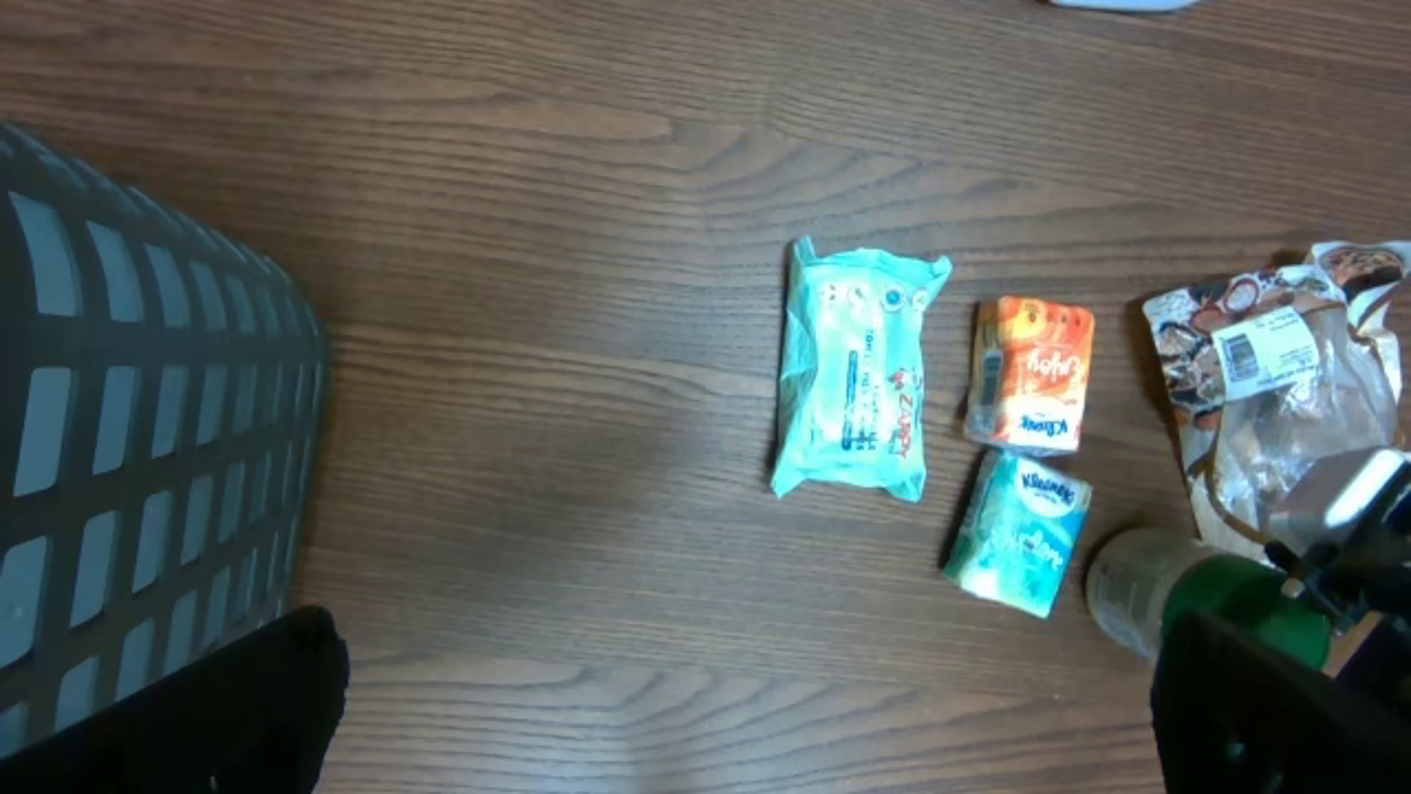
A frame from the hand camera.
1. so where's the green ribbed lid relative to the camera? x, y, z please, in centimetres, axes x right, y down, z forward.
(22.7, 8.1, 31.0)
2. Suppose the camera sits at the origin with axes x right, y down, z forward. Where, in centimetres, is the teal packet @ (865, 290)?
(7.7, -5.4, 35.3)
